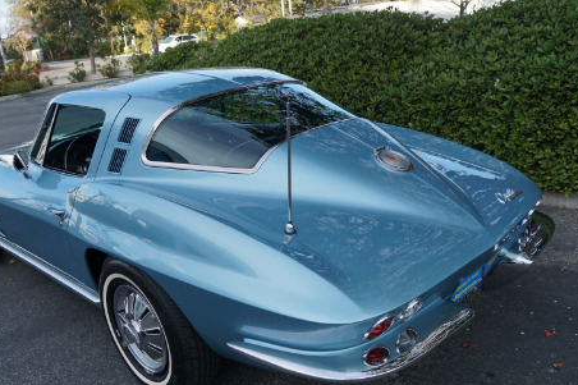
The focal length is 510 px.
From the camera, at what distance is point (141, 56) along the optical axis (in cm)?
2491

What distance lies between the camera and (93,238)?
260cm

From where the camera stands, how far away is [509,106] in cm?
490

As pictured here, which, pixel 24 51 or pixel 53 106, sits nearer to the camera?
pixel 53 106

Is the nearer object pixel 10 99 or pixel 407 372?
pixel 407 372

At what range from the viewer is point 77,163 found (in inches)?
123

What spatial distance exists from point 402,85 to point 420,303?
3.99 m

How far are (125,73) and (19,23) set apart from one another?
118 feet

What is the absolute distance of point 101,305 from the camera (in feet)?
9.05

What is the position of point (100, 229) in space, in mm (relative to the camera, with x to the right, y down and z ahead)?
(-976, 191, 2582)

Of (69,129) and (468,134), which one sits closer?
(69,129)

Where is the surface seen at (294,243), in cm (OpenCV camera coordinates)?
(2, 22, 217)

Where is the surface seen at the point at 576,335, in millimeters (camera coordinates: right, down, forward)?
(1603, 805, 2959)

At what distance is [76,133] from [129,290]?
133 centimetres

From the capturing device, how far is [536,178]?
16.2ft

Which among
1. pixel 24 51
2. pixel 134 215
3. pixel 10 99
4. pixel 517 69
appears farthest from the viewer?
pixel 24 51

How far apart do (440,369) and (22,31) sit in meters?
60.1

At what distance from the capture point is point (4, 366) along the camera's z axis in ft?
9.59

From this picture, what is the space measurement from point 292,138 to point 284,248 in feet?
2.90

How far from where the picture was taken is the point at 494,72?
5129 millimetres

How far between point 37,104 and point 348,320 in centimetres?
1764

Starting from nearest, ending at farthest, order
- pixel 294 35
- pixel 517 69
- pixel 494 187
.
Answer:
pixel 494 187, pixel 517 69, pixel 294 35

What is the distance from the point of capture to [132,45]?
53624mm
